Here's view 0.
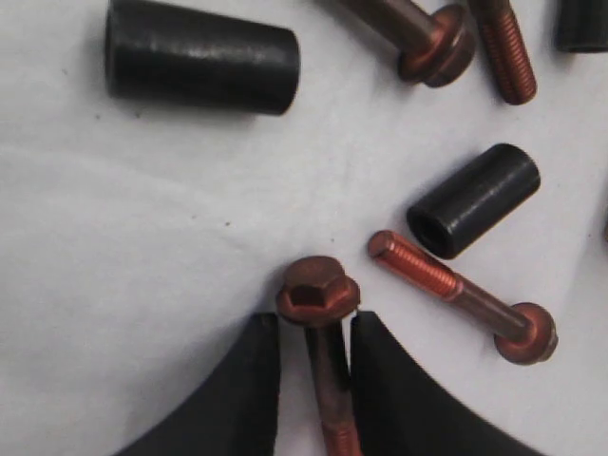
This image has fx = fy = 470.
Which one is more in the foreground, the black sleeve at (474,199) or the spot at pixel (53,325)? the spot at pixel (53,325)
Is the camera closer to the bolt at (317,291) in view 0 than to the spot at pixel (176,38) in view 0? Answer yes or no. no
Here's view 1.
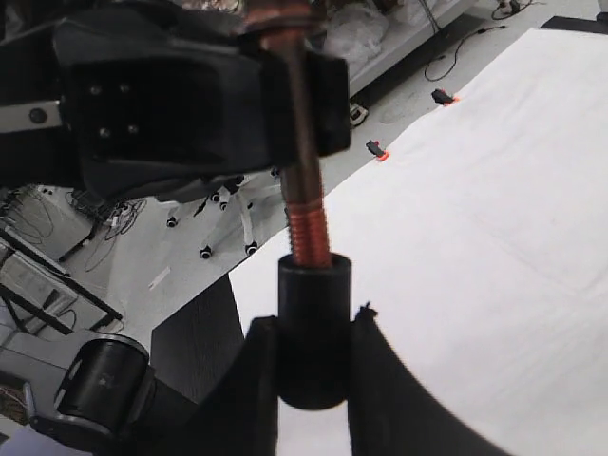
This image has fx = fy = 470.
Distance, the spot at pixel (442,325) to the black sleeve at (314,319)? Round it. 38 cm
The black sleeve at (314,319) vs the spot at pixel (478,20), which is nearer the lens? the black sleeve at (314,319)
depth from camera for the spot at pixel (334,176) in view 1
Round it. 230 cm
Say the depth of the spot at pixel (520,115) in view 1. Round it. 59 cm
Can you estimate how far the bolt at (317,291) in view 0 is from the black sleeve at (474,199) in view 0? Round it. 5 cm
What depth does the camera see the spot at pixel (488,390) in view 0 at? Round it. 18 cm
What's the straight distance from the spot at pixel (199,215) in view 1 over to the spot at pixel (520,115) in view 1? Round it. 256 cm
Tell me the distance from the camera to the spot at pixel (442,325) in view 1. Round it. 45 cm
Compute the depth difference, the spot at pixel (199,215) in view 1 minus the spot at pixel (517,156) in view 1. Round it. 241 cm
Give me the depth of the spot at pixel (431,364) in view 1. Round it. 43 cm
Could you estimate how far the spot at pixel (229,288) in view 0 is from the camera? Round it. 12 cm
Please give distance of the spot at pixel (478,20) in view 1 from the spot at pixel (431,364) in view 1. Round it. 254 cm
